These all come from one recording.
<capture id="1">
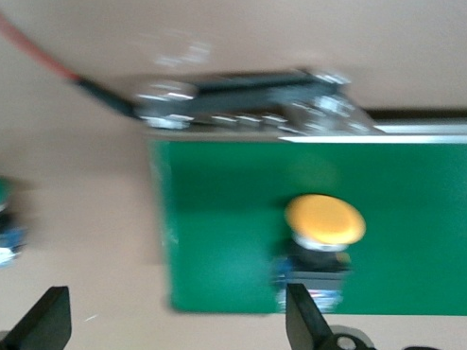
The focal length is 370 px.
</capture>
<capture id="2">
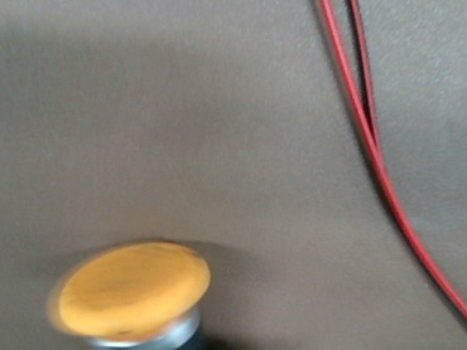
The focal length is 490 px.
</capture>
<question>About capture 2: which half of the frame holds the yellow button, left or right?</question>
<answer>left</answer>
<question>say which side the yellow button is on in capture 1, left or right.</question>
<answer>right</answer>
